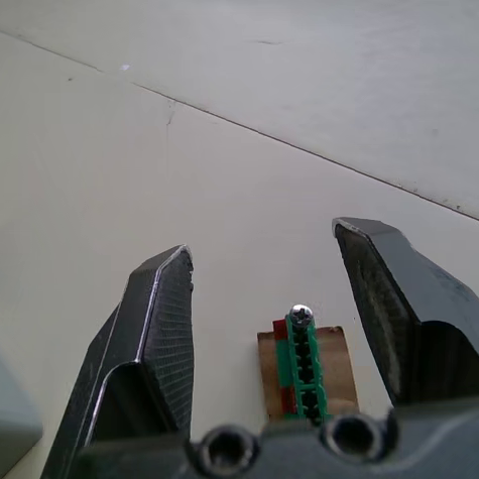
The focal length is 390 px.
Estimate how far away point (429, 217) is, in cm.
13.7
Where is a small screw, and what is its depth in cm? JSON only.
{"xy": [301, 315], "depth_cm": 10.3}
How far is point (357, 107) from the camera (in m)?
0.169
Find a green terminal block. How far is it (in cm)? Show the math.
Location: (303, 392)
Edge pixels: (278, 368), (319, 363)
Span in pixels = √((319 − 278)² + (368 − 363)²) = 41 px
Actual span ≈ 1.1 cm
Distance = focal length × actual span ÷ span in pixels = 390 × 1.1 ÷ 41 = 10.5 cm
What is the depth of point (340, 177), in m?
0.152
